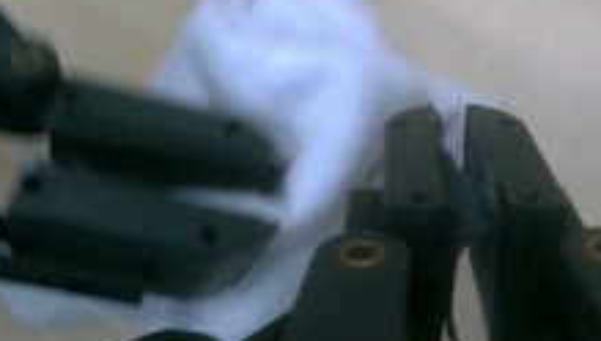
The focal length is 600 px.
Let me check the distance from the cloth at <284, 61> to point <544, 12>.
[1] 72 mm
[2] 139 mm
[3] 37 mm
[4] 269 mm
[1] 72 mm

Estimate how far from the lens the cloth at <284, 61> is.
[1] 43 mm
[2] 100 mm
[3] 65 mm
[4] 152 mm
[2] 100 mm

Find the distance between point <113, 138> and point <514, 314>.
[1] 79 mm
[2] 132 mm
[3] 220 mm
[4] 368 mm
[1] 79 mm

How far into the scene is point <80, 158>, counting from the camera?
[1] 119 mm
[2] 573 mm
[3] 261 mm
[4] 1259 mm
[1] 119 mm

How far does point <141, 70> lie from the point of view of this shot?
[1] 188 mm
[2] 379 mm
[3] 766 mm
[1] 188 mm

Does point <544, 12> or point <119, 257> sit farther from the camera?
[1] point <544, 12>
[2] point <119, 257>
[1] point <544, 12>

